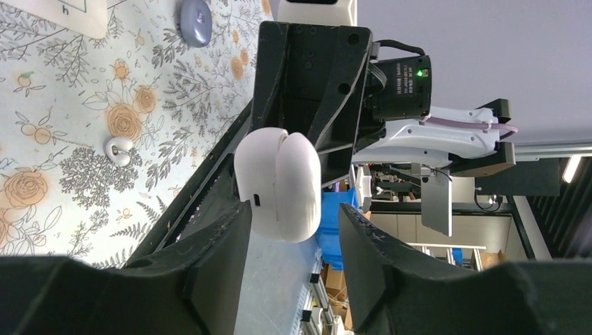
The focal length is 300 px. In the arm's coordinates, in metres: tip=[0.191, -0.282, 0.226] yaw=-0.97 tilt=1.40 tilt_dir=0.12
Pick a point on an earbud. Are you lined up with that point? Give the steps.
Earbud: at (120, 144)
Going straight down, the gripper lands at: (24, 213)
Gap right in the picture ≈ 0.065 m
Gap up in the picture ≈ 0.070 m
Picture right, in the arm's axes = (cos(yaw), sin(yaw)) = (cos(-0.97), sin(-0.97)) = (0.565, -0.825)
Picture up, in the arm's axes = (-sin(yaw), cos(yaw)) = (0.825, 0.565)
Move = gap right * picture right + gap up * picture up = 0.065 * (0.565, -0.825) + 0.070 * (0.825, 0.565) = (0.094, -0.014) m
Goal = tip + move = (0.191, -0.282) + (0.094, -0.014) = (0.285, -0.296) m
Distance to move = sqrt(0.094^2 + (-0.014)^2) = 0.095 m
Lined up (within 0.02 m)? 0.095 >= 0.02, so no
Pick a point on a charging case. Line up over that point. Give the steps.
Charging case: at (276, 157)
Going straight down, the gripper lands at: (24, 213)
Gap right in the picture ≈ -0.021 m (measured parallel to the ground, though from here the point appears right of the landing spot)
Gap up in the picture ≈ 0.021 m
Picture right, in the arm's axes = (cos(yaw), sin(yaw)) = (cos(-0.97), sin(-0.97)) = (0.565, -0.825)
Picture up, in the arm's axes = (-sin(yaw), cos(yaw)) = (0.825, 0.565)
Move = gap right * picture right + gap up * picture up = -0.021 * (0.565, -0.825) + 0.021 * (0.825, 0.565) = (0.005, 0.029) m
Goal = tip + move = (0.191, -0.282) + (0.005, 0.029) = (0.196, -0.253) m
Distance to move = sqrt(0.005^2 + 0.029^2) = 0.029 m
Lined up to begin with (within 0.02 m)? 0.029 >= 0.02, so no
